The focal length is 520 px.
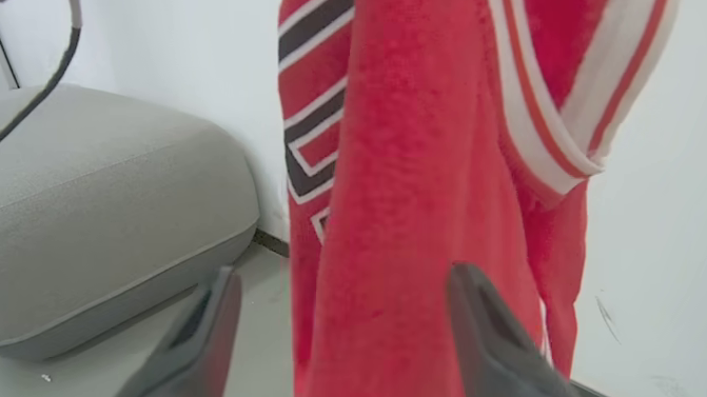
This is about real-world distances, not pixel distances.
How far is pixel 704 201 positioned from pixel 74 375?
852mm

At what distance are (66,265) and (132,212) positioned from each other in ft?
0.428

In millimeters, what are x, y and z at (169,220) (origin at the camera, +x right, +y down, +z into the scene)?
(-312, 37, 872)

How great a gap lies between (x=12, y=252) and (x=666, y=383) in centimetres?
87.5

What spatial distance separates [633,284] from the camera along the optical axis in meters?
0.589

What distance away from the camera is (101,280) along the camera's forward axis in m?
0.810

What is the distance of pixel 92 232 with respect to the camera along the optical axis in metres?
0.790

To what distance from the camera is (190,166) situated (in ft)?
2.879

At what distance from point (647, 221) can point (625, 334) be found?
0.472 ft

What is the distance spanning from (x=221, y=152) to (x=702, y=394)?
767 mm

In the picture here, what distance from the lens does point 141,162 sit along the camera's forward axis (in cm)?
83.4

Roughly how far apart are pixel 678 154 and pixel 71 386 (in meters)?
0.835

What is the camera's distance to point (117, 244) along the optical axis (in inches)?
32.19

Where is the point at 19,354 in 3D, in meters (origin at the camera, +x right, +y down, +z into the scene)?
(-0.522, 0.242, 0.756)

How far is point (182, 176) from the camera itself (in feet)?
2.862

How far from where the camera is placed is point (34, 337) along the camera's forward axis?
759 mm

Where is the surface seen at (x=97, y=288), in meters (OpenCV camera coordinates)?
(-0.413, 0.143, 0.807)

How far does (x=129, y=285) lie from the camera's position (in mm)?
838
